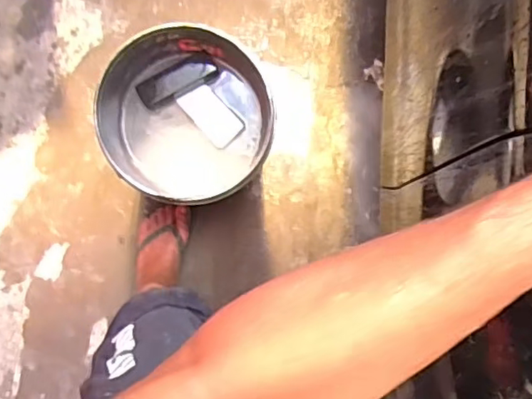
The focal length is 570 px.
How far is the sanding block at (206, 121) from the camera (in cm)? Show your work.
Endpoints: (190, 91), (235, 140)
Actual size ≈ 12.6 cm
Apparent size = √((235 − 190)² + (140 − 91)²) = 67 px
Depth = focal length × actual size ÷ apparent size = 570 × 12.6 ÷ 67 = 107.2 cm
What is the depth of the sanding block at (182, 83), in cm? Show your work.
Endpoints: (141, 101), (214, 63)
Actual size ≈ 15.5 cm
Apparent size = √((214 − 141)² + (101 − 63)²) = 82 px
Depth = focal length × actual size ÷ apparent size = 570 × 15.5 ÷ 82 = 107.7 cm
